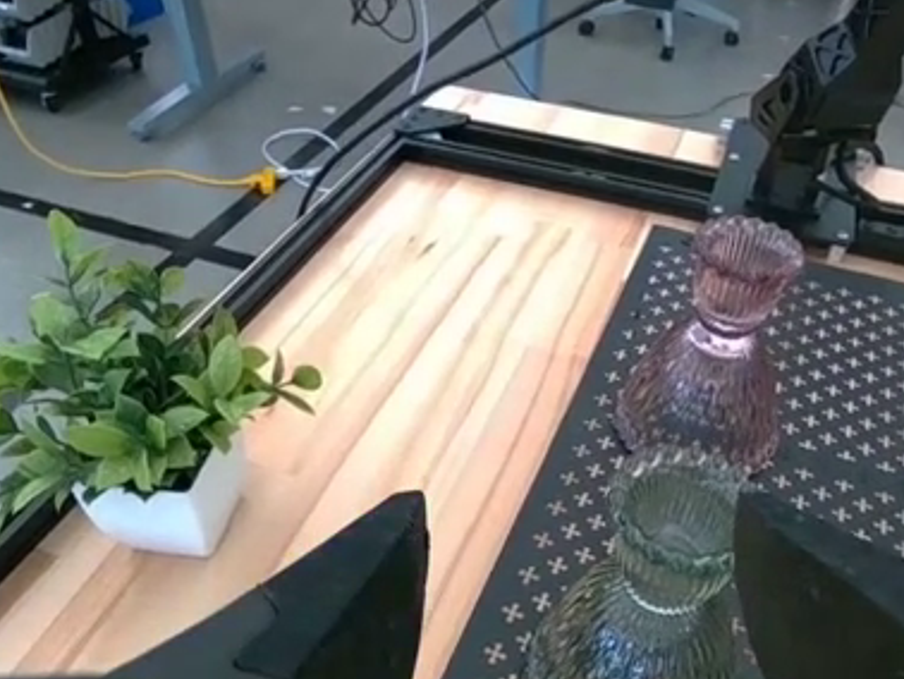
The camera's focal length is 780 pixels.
- If you pull the pinkish holder at 716,352 toward the centre of the photo, on which side of it are you, left or right?
a. left b. right
- a
- To centre the greenish holder at 649,629 in a zoomed-in view, which direction should the view window pan, left or right?
a. right b. left
- a
